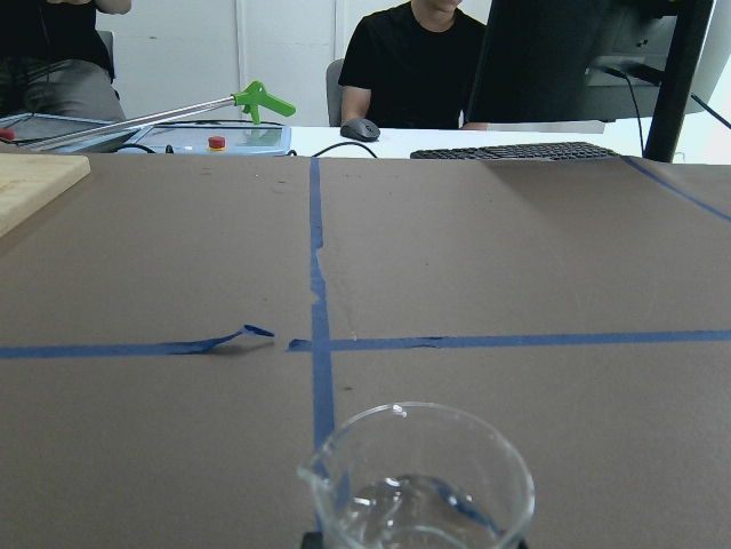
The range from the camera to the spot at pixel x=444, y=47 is one hundred fifty-nine centimetres.
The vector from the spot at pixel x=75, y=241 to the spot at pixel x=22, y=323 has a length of twelve centimetres.
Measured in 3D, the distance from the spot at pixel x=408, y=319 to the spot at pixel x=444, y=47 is one hundred forty-six centimetres.
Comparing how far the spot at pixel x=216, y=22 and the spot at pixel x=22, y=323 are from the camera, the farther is the spot at pixel x=216, y=22.
